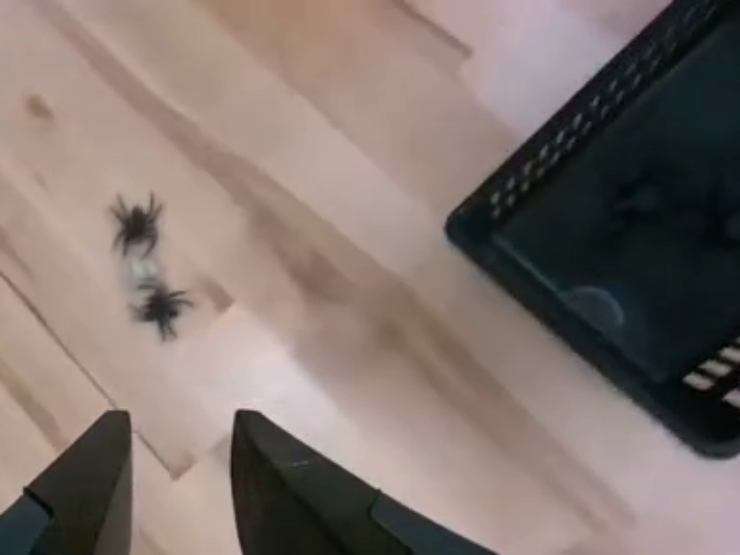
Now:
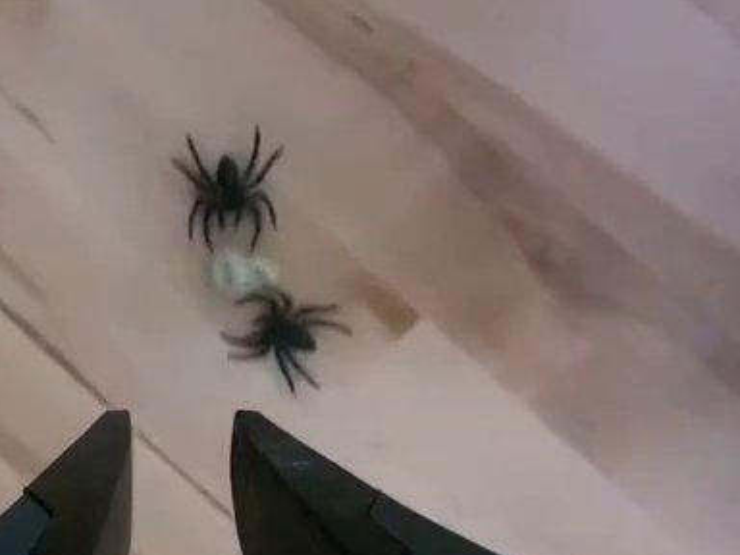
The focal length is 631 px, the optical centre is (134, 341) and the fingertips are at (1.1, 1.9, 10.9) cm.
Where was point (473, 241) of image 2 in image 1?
[260, 260]
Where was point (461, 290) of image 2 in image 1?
[255, 286]
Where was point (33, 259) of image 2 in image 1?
[32, 258]
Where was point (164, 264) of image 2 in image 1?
[100, 264]
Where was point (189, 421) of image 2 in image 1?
[108, 356]
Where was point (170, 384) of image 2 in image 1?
[99, 334]
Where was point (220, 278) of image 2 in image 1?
[126, 272]
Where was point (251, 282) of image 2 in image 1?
[144, 276]
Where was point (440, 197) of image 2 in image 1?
[243, 235]
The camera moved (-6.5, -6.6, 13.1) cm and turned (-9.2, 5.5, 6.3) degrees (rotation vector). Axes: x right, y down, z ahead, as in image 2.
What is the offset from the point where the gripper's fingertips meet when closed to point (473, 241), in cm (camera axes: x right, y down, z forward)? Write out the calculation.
In image 1: (260, 260)
Lens distortion: small
With the camera's turn undone = (260, 260) rotated by (9.2, -5.5, -6.3) degrees = (186, 145)
Parallax in x = 186 − 473 = -287 px
Pixels from centre = 186 − 134 = 52 px
Depth = (focal length × move right − pixels from centre × move ahead) / parallax = (631 × (-6.5) − 52 × 13.1) / (-287) = (-4101.5 − 681.2) / (-287) = -4782.7 / (-287) = 16.7 cm
Right of the camera = (x − centre x) × depth / focal length = (473 − 134) × 16.7 / 631 = 9.0 cm
Down from the camera = (y − centre y) × depth / focal length = (241 − 341) × 16.7 / 631 = -2.6 cm
From the fingertips = (right, down, depth) − fingertips = (9.0, -2.6, 16.7) − (1.1, 1.9, 10.9) = (7.9, -4.5, 5.8) cm
Is that point where the fingertips would close? no
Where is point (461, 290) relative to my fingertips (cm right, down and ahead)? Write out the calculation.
In image 1: (255, 286)
Lens distortion: small
With the camera's turn undone = (255, 286) rotated by (9.2, -5.5, -6.3) degrees = (183, 173)
Parallax in x = 183 − 461 = -278 px
Pixels from centre = 183 − 134 = 49 px
Depth = (focal length × move right − pixels from centre × move ahead) / parallax = (631 × (-6.5) − 49 × 13.1) / (-278) = (-4101.5 − 641.9) / (-278) = -4743.4 / (-278) = 17.1 cm
Right of the camera = (x − centre x) × depth / focal length = (461 − 134) × 17.1 / 631 = 8.9 cm
Down from the camera = (y − centre y) × depth / focal length = (290 − 341) × 17.1 / 631 = -1.4 cm
From the fingertips = (right, down, depth) − fingertips = (8.9, -1.4, 17.1) − (1.1, 1.9, 10.9) = (7.8, -3.3, 6.2) cm
Is that point where the fingertips would close? no
